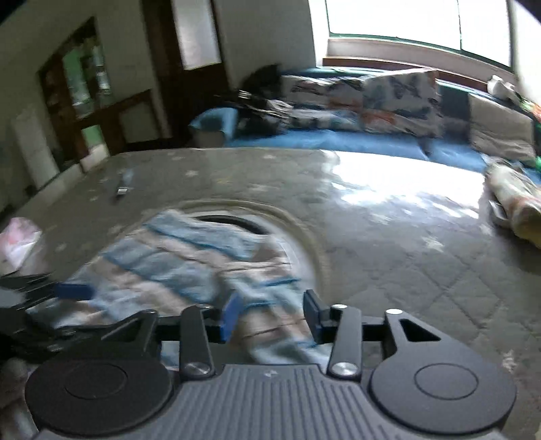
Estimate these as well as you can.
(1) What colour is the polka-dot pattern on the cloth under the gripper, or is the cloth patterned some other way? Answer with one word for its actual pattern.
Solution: Striped
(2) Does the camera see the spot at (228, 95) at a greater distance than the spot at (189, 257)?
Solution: Yes.
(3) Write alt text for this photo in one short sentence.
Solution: A black robot gripper is held over a blue and grey striped cloth on a dark grey table, with a blue sofa behind.
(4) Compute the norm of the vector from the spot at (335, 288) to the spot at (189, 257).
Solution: 16.4 cm.
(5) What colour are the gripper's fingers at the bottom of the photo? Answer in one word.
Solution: Black
